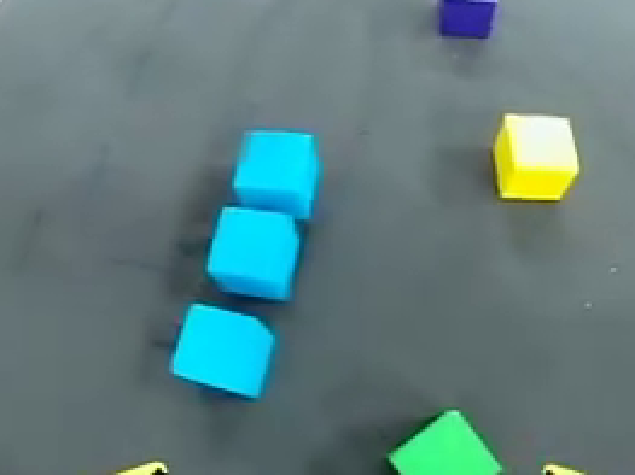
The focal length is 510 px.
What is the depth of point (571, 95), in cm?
25.6
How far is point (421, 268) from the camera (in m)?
0.230
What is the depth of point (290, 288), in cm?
23.1
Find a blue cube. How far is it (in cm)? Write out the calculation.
Location: (223, 350)
Edges: (214, 386), (235, 314)
Apparent size = √((235 - 214)² + (386 - 314)²) = 75 px
Physical size ≈ 3.0 cm
Distance from the camera = focal length × physical size / apparent size = 510 × 3.0 / 75 = 20.4 cm
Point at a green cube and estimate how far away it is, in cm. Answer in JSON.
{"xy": [443, 464], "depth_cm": 17.5}
